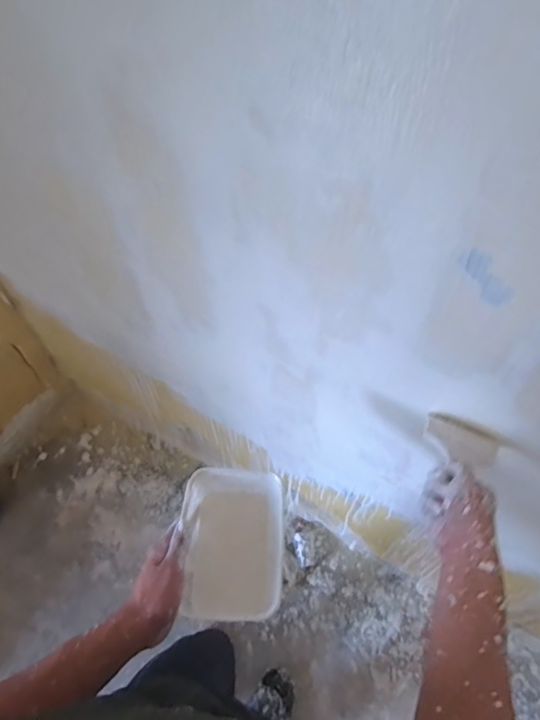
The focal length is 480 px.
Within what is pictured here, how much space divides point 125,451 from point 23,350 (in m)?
0.437

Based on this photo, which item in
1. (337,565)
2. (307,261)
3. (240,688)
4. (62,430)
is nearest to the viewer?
(307,261)

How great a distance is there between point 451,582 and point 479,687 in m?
0.089

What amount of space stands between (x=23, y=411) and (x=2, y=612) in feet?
1.840

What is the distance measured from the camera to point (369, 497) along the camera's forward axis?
1053 millimetres

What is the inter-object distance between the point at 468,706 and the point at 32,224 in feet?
3.908

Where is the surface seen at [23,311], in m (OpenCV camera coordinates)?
(-0.667, -0.131, 1.296)

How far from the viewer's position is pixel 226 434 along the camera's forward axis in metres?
1.252

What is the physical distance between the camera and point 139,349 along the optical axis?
1118 millimetres

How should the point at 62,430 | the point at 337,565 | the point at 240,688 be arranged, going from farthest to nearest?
the point at 62,430
the point at 337,565
the point at 240,688

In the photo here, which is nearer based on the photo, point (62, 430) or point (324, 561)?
point (324, 561)

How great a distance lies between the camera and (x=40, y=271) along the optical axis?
3.871 feet

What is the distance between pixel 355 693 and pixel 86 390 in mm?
1158

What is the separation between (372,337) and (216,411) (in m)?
0.538

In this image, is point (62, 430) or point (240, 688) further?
point (62, 430)

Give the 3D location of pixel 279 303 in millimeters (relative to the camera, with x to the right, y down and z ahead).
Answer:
(14, -84, 713)

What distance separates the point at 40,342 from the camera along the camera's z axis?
141.9cm

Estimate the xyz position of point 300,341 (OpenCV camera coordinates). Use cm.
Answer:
(4.7, -2.9, 73.2)

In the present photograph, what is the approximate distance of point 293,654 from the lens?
125.0cm

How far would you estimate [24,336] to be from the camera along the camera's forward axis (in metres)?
1.365

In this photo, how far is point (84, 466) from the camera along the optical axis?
4.980 feet

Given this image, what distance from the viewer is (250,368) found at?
888mm
